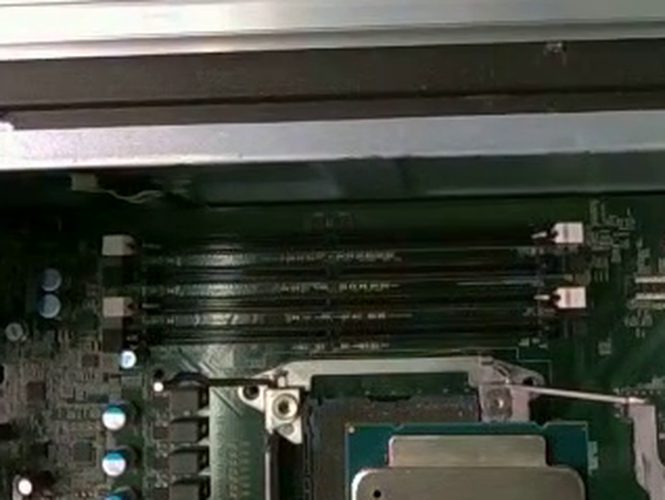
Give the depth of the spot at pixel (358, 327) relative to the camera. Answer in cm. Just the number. 28
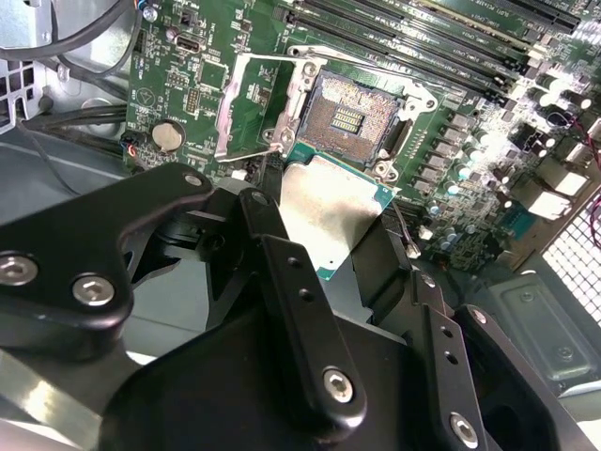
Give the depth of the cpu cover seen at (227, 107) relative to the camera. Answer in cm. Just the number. 20
